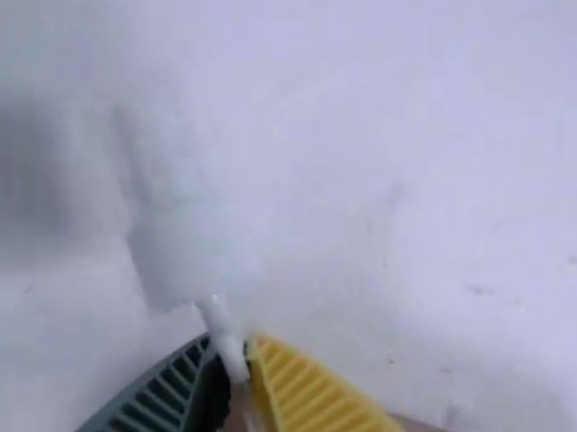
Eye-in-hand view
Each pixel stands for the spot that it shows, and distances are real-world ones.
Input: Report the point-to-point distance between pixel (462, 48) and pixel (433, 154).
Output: 4 cm
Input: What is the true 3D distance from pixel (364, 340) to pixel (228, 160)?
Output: 7 cm
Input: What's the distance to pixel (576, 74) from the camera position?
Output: 21 cm
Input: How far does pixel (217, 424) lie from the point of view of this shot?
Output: 11 cm
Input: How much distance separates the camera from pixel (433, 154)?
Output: 18 cm
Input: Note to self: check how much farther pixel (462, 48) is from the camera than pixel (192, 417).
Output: 9 cm
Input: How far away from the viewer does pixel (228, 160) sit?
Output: 15 cm
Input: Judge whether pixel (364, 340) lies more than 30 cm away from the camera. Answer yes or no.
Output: No
